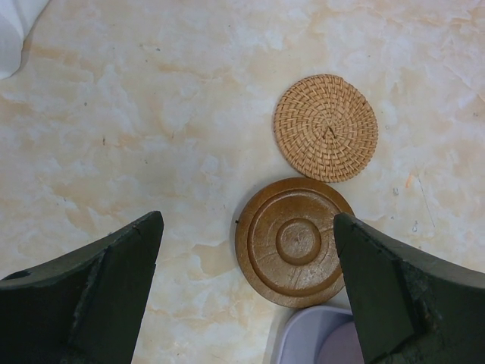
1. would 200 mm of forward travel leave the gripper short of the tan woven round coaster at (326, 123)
No.
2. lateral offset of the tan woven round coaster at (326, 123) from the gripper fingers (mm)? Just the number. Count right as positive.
70
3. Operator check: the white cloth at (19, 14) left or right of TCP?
left
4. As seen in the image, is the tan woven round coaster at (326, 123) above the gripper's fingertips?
Yes.
